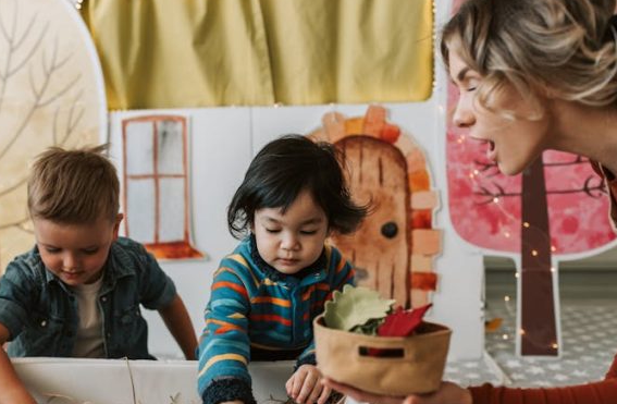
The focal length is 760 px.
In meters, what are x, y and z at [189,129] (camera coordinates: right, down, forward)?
(-0.35, -0.22, 2.25)

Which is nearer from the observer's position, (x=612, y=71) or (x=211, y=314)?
(x=612, y=71)

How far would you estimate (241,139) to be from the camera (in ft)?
7.31

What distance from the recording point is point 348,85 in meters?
2.24

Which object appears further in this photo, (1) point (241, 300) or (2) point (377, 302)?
(1) point (241, 300)

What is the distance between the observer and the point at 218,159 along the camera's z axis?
224 centimetres

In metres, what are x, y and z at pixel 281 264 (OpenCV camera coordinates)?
(-0.04, 0.10, 1.22)

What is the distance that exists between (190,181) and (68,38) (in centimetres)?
57

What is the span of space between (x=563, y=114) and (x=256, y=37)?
1.43 meters

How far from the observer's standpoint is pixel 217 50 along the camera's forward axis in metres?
2.27

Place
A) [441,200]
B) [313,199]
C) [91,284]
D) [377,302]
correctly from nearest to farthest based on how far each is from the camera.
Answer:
[377,302] → [313,199] → [91,284] → [441,200]

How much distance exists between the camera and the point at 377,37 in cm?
222

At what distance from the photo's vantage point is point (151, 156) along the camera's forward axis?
226cm

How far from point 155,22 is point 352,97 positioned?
634mm

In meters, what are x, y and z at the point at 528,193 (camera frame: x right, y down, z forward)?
(0.63, -0.02, 2.21)

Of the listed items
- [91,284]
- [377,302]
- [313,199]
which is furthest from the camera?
[91,284]

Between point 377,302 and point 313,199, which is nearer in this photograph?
point 377,302

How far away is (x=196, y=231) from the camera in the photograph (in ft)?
7.38

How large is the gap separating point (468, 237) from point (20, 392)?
1.36m

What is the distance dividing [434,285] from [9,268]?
1.21 m

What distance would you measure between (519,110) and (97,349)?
102cm

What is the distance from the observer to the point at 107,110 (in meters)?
2.27

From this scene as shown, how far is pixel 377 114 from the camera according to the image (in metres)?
2.19
